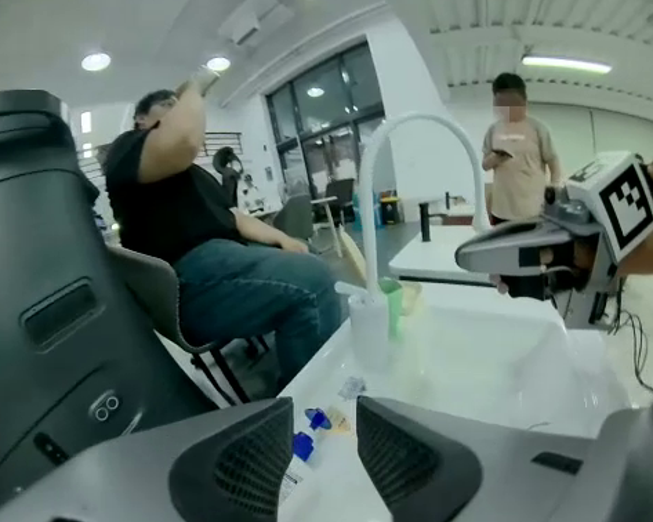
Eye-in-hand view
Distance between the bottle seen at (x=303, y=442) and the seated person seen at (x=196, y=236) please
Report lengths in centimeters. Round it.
58
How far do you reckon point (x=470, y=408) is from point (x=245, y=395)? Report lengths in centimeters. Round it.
72
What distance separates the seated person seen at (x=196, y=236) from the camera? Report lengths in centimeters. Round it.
55
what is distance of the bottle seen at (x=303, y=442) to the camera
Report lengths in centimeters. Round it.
17
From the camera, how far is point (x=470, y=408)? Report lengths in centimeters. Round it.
19
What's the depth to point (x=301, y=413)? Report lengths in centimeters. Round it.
23
